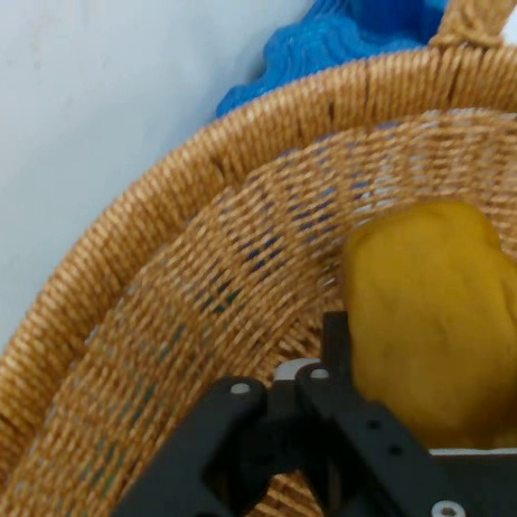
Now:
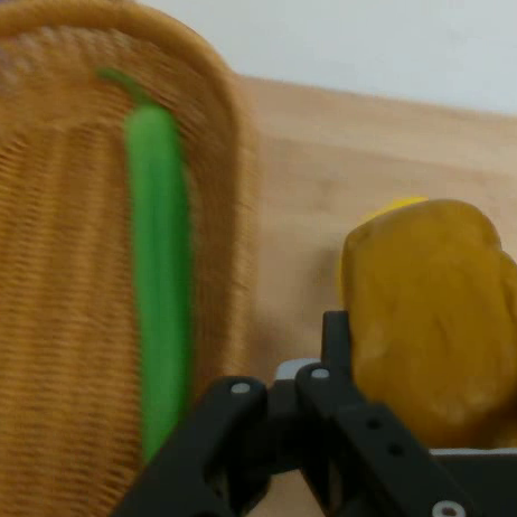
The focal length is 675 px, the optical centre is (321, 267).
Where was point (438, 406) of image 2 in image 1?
moved
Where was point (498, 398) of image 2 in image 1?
moved
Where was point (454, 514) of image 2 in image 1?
on the gripper
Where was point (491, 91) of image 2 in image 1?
out of view
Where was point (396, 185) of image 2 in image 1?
out of view
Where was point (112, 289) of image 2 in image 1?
out of view
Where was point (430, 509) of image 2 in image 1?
on the gripper
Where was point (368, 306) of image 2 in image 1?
moved
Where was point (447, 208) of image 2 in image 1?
moved
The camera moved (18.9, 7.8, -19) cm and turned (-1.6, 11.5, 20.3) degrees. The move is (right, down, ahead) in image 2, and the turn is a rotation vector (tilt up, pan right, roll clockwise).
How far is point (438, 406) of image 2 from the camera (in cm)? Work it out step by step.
Same point in image 1: it moved, so can't triangulate
Depth ≈ 15.5 cm
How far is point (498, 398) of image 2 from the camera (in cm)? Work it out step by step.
Same point in image 1: it moved, so can't triangulate
Depth ≈ 15.8 cm
